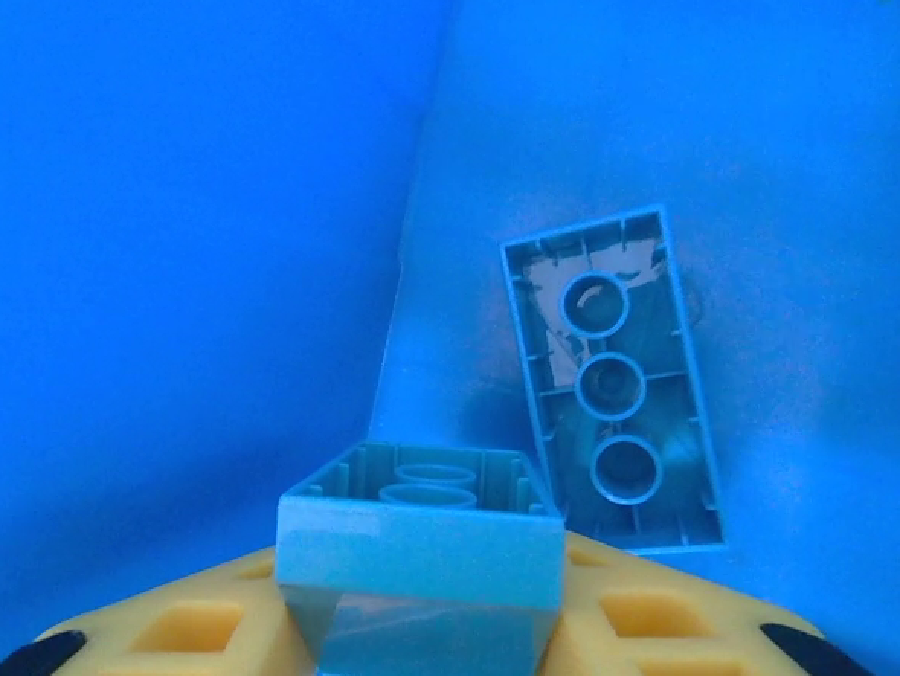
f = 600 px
Where is the light blue brick at (420, 551) vertically relative to where my hand is pointing, in the wrist camera image? Tell me briefly.
Answer: 2.3 cm up in the tool frame.
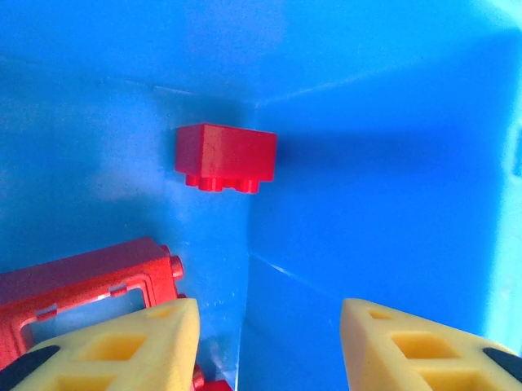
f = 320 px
Where is the small red brick vertically relative to where my hand is pointing, in the wrist camera image? Tell me briefly.
Answer: 3.5 cm up in the tool frame.
